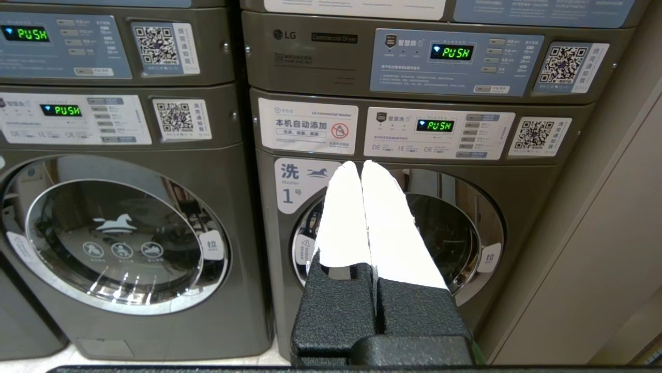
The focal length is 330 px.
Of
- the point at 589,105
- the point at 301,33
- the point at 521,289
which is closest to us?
the point at 301,33

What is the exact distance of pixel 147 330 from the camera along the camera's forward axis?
3.353 feet

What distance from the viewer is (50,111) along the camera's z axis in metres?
0.613

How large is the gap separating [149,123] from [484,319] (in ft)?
3.541

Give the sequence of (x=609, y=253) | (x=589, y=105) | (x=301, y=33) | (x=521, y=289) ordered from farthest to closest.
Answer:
(x=521, y=289)
(x=609, y=253)
(x=589, y=105)
(x=301, y=33)

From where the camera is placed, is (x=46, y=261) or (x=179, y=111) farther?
(x=46, y=261)

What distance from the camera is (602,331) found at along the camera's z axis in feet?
2.983

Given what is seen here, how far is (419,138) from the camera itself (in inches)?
24.95

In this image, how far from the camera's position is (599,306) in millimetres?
883

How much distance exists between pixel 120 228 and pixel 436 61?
2.583 feet

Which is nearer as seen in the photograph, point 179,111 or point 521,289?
point 179,111

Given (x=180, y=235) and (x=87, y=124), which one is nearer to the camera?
(x=87, y=124)

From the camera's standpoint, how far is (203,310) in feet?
3.223

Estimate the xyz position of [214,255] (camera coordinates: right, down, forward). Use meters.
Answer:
(-0.302, 0.172, 0.862)

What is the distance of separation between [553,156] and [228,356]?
113.2 cm

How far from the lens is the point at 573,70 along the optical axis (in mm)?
568

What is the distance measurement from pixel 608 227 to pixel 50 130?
1.185 m

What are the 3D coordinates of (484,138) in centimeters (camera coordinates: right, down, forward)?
(28.7, -9.4, 63.4)

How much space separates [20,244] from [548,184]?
1.237 metres

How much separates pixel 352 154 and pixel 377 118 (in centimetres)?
8.6

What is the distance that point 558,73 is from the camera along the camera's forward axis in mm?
568

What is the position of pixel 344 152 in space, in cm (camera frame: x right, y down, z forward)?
(2.4, -6.9, 65.8)

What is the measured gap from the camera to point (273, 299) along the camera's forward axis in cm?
99.6
